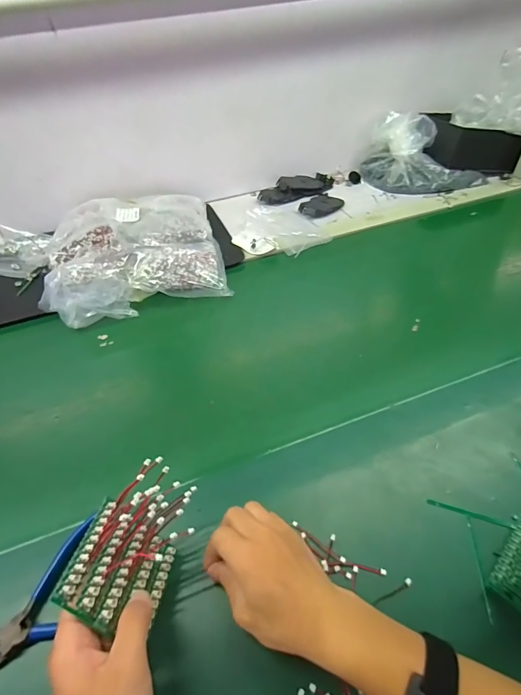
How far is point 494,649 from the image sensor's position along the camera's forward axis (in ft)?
1.01

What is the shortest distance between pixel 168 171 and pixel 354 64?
0.50 m

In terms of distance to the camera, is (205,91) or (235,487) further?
(205,91)

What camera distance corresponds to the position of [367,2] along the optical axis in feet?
2.55

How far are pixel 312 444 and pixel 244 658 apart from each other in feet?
0.68

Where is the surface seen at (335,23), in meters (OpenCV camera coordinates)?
(0.162, -0.697, 0.808)

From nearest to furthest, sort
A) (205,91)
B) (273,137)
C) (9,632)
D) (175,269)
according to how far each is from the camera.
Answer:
(9,632) → (175,269) → (205,91) → (273,137)

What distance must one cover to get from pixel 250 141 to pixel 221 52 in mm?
191

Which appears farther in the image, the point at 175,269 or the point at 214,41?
the point at 214,41

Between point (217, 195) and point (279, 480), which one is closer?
point (279, 480)

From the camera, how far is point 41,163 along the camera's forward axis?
0.81 meters

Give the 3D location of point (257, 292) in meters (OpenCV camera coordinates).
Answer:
(-0.006, -0.104, 0.707)

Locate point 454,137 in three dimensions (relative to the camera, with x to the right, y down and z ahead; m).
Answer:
(0.445, -0.480, 0.860)

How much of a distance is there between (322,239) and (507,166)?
21.57 inches

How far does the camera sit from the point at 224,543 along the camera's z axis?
31.2cm

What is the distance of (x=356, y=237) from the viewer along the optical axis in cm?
73.3

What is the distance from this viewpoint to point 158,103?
0.85m

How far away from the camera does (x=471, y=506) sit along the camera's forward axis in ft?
1.22

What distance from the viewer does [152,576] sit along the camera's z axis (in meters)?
0.32

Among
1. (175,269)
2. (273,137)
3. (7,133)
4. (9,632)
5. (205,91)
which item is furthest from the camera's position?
(273,137)

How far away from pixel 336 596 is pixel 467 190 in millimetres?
917

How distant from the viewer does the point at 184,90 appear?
853mm

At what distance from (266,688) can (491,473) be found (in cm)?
29.4
